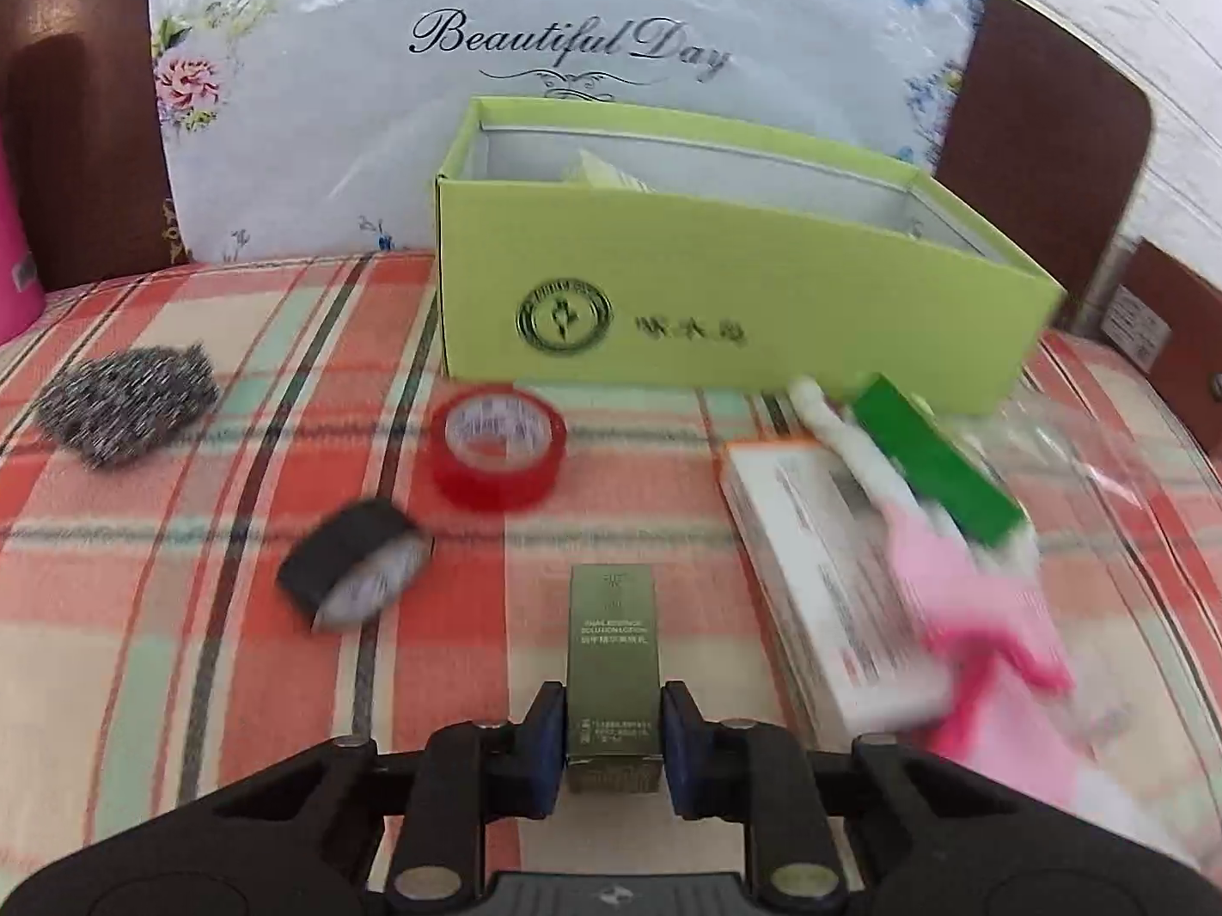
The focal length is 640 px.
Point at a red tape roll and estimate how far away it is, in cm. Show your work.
Location: (499, 446)
Endpoints: (426, 444), (564, 454)
Size in pixels = √((564 − 426)² + (454 − 444)²) = 138 px
Real size ≈ 4.6 cm
Distance from the camera = focal length × real size / size in pixels = 640 × 4.6 / 138 = 21.3 cm
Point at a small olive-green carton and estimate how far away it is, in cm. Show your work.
Location: (613, 648)
Endpoints: (565, 679), (661, 679)
Size in pixels = 661 − 565 = 96 px
Real size ≈ 2.1 cm
Distance from the camera = focal length × real size / size in pixels = 640 × 2.1 / 96 = 14.0 cm
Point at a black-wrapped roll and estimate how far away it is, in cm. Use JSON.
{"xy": [357, 562], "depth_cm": 16.3}
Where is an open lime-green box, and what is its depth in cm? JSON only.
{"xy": [710, 304], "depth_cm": 23.4}
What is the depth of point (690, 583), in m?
0.205
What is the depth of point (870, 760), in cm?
8.9
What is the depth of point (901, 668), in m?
0.162
